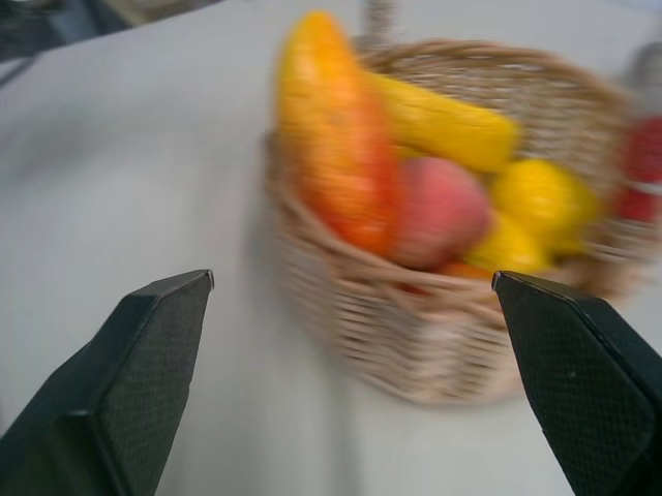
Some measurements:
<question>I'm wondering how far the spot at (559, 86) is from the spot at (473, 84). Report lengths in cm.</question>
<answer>Roughly 5.2 cm.</answer>
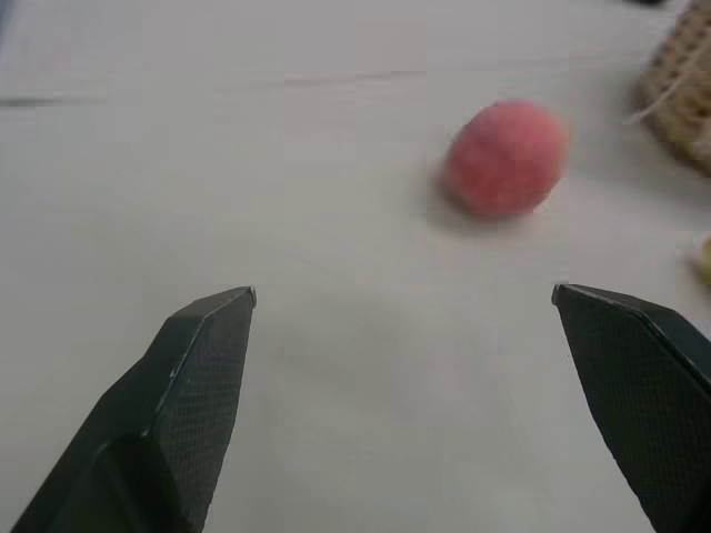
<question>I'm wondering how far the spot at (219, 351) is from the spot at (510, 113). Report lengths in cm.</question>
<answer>Roughly 19.7 cm.</answer>
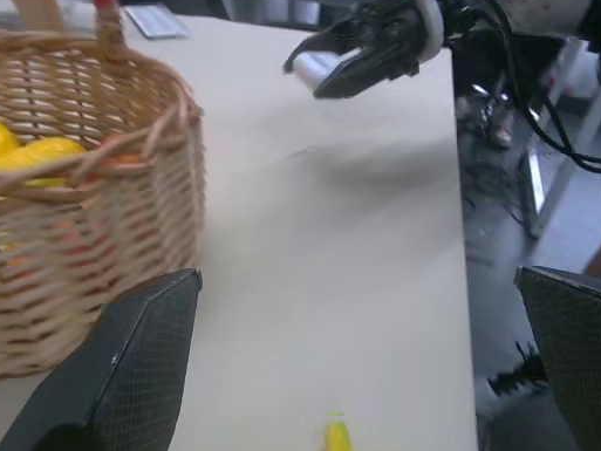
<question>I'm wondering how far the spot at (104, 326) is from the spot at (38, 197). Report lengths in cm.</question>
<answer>Roughly 12.3 cm.</answer>
